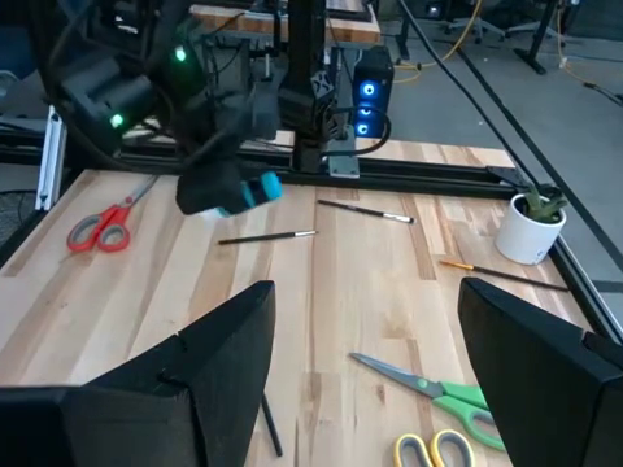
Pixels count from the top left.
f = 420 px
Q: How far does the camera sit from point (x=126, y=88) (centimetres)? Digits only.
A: 34.5
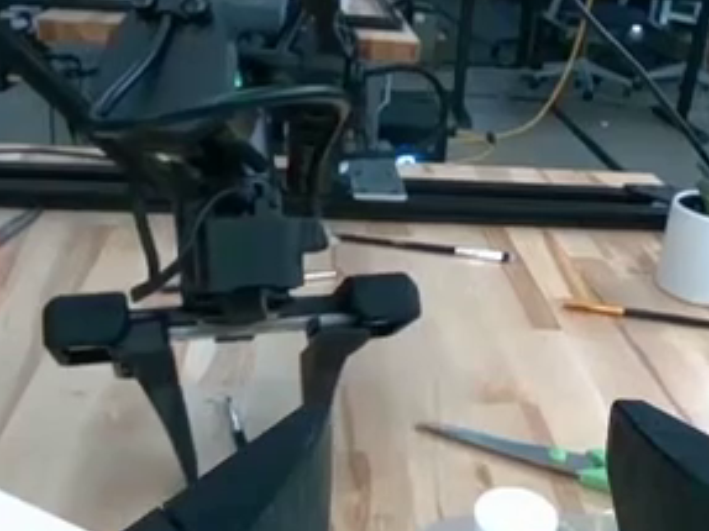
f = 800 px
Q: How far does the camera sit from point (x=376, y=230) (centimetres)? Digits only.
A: 73.2
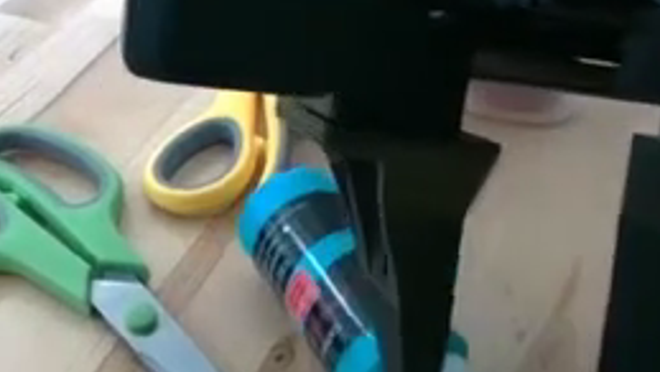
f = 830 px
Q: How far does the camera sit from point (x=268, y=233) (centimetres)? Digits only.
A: 23.9
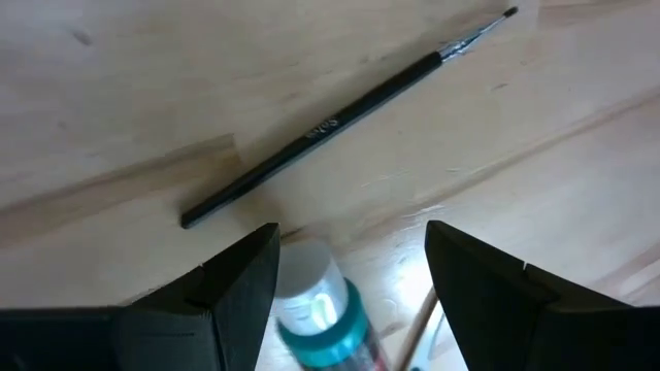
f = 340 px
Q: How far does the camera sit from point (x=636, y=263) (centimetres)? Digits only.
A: 27.9
